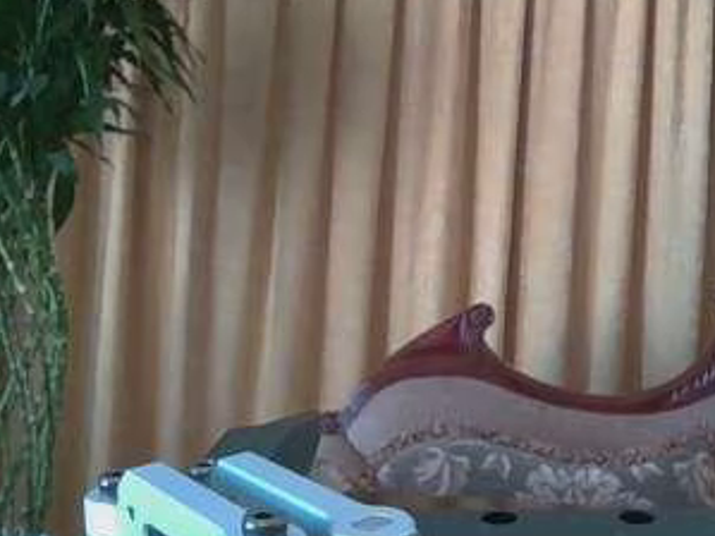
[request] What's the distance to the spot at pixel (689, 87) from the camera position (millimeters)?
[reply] That's 2480 millimeters.
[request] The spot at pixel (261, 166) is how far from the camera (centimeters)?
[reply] Depth: 269.9 centimeters.
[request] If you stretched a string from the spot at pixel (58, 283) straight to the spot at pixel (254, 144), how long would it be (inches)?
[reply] The distance is about 30.0 inches.
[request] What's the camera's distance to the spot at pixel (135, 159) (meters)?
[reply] The camera is 2.737 meters from the spot at pixel (135, 159).
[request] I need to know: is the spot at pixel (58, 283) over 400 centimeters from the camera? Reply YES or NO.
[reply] NO
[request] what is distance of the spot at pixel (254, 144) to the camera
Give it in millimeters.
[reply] Around 2695 millimeters.
